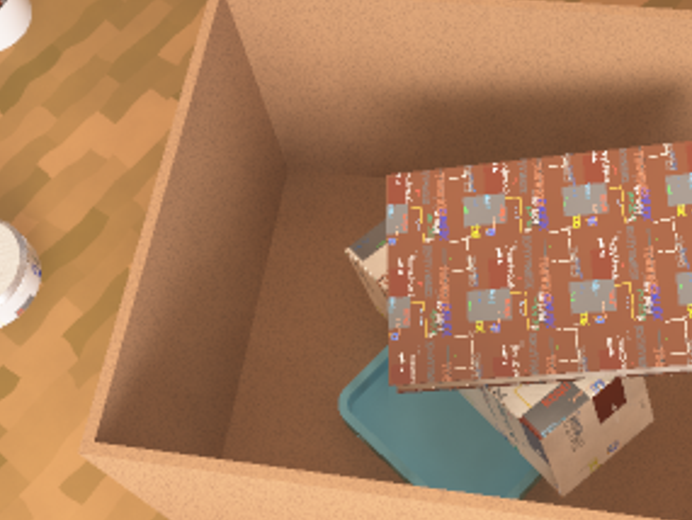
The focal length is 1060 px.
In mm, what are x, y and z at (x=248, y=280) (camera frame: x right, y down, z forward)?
(-70, 15, 769)

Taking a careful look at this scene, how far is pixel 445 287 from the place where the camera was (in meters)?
0.607

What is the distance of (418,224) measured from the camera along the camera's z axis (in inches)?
24.60

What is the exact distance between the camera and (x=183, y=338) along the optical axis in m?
0.646

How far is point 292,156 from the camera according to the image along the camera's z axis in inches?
32.49

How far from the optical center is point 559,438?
586 millimetres

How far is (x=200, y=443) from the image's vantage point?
2.292ft

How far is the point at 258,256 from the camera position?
2.583 feet

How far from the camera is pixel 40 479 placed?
2.504 feet

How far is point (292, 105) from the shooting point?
2.487 ft
